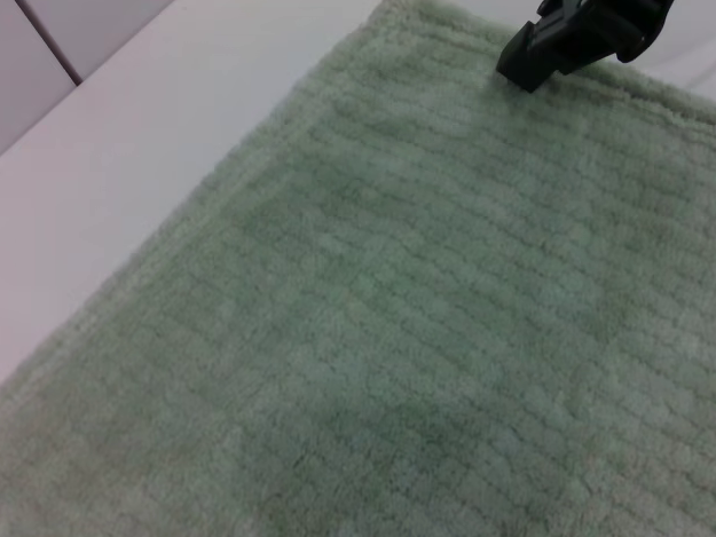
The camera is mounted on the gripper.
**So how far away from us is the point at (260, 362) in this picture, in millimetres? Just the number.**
257

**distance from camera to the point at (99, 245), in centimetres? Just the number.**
30.4

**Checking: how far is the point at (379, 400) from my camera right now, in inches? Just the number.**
9.5

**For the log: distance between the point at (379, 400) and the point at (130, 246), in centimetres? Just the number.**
13.2

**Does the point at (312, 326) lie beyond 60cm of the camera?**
No.

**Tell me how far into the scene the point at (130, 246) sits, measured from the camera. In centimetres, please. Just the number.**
30.0

